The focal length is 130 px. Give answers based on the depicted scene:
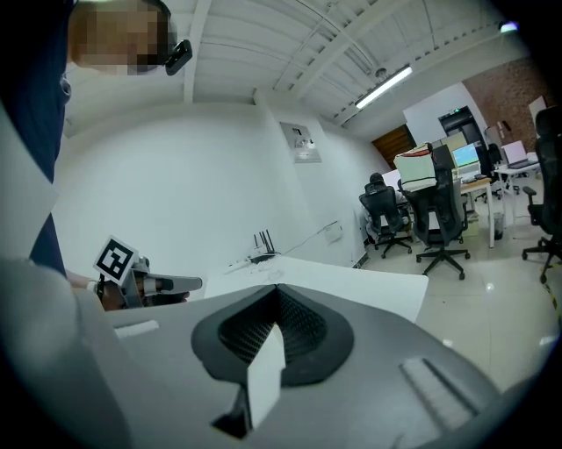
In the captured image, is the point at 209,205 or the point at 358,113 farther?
the point at 358,113

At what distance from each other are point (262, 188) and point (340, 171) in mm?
1202

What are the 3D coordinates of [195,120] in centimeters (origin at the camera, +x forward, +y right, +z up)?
(113.0, -92.8, 110.7)

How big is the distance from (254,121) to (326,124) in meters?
1.686

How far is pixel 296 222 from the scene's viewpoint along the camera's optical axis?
150.1 centimetres

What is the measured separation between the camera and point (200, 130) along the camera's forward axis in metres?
1.152

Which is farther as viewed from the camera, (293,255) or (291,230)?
(291,230)

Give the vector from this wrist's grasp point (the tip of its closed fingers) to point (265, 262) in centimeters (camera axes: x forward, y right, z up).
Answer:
(84.6, -9.0, -26.5)

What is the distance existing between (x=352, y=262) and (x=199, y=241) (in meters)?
1.786

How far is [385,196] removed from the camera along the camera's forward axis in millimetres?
1422

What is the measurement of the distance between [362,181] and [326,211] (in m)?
1.689

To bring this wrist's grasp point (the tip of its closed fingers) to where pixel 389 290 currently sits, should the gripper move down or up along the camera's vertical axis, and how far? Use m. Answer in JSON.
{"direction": "down", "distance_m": 0.142}

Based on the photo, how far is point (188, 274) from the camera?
938mm

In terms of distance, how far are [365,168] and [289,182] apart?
2439 mm

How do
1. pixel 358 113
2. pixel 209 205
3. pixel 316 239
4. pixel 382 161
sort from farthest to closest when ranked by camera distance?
1. pixel 382 161
2. pixel 358 113
3. pixel 316 239
4. pixel 209 205

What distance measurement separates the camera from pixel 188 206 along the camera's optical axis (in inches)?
40.55

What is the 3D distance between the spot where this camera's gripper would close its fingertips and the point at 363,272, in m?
0.465

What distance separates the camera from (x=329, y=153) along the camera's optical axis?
1.753 metres

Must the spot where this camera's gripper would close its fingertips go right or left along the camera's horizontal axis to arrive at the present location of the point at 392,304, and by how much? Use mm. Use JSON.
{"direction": "right", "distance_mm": 281}

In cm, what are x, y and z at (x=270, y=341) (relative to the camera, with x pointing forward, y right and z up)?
(26.2, -1.9, -30.4)

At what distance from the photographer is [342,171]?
2.126 metres

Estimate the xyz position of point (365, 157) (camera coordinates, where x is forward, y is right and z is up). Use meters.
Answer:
(2.909, 2.260, 1.622)

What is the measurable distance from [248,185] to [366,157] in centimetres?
333.0

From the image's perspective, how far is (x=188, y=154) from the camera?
3.516 ft

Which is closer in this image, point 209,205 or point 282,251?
point 209,205

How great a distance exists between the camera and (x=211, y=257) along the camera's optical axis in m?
1.058

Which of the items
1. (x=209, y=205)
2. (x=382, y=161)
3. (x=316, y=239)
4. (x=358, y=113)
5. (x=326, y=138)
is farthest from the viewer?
(x=382, y=161)
